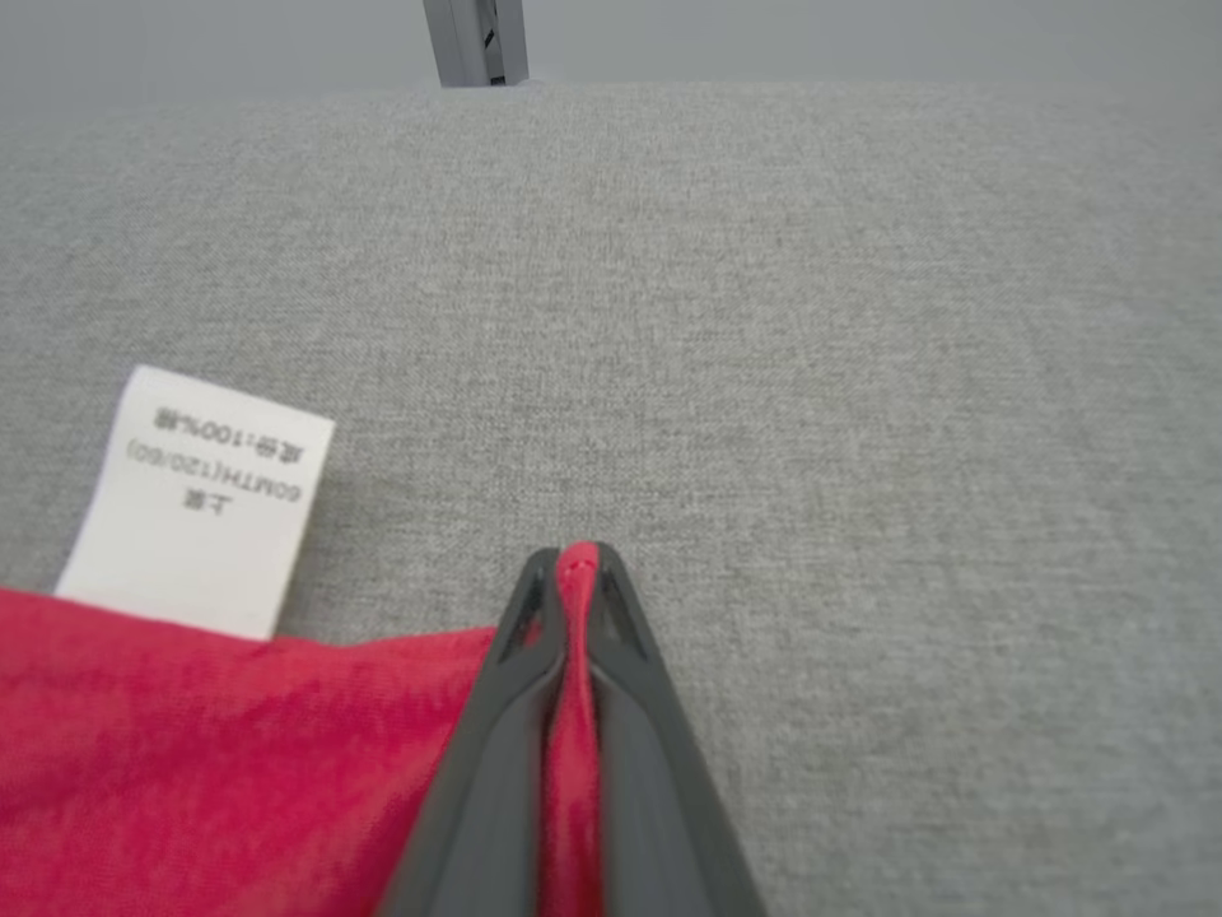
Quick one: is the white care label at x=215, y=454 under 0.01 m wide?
No
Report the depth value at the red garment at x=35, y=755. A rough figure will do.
7 cm
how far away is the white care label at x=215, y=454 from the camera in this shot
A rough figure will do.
8 cm
